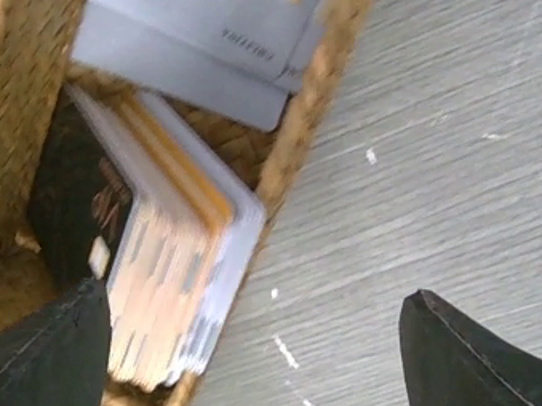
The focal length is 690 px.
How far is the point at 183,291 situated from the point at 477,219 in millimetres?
111

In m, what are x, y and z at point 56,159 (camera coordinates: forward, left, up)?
(0.237, 0.073, 0.015)

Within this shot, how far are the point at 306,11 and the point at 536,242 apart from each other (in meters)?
0.111

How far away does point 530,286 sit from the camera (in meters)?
0.244

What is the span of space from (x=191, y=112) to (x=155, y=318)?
82mm

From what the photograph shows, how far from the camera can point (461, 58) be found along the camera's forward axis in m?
0.224

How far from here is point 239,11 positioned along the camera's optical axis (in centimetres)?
22.3

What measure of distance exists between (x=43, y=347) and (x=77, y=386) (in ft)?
0.071

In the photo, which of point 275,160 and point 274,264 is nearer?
point 275,160

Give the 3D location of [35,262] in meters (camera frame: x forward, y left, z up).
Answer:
(0.256, 0.088, -0.022)

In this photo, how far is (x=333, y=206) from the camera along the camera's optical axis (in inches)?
9.67

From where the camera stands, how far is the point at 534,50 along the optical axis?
22.0cm

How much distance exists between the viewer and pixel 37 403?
0.102 m

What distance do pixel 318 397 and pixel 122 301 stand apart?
112mm

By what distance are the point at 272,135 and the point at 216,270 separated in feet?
0.236

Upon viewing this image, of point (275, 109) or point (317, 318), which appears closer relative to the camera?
point (275, 109)

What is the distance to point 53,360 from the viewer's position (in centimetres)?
11.0

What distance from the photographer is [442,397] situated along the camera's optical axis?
114 mm

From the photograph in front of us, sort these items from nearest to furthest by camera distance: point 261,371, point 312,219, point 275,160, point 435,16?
1. point 275,160
2. point 435,16
3. point 312,219
4. point 261,371

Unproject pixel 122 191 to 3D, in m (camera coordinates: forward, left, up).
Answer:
(0.187, 0.040, 0.003)

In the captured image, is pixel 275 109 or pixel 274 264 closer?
pixel 275 109

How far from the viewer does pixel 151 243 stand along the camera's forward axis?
0.182 metres

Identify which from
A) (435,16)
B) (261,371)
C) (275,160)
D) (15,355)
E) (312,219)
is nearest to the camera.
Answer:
(15,355)
